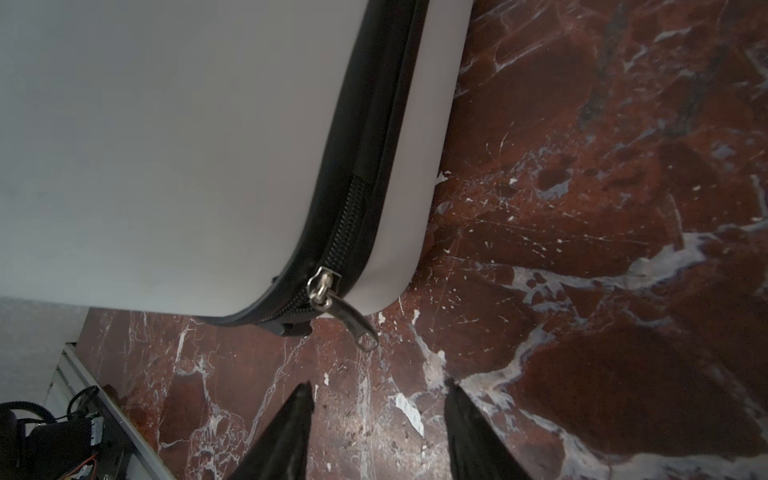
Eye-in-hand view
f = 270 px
To have a horizontal scan of the image reach the luggage at <142, 199> before the zip at <326, 302>, should it begin at the left or right edge?
Answer: Left.
Does `assert z(the zip at <326, 302>) >= z(the luggage at <142, 199>)` pass, with z the distance along the camera's optical axis?
Answer: Yes.
Drag the luggage at <142, 199> horizontally toward the nearest side edge of the frame. Which of its sides is at the front, left or right?
Answer: Left.
If this photo were flipped upside down, would the zip at <326, 302> appear above the luggage at <142, 199>?
Answer: Yes.
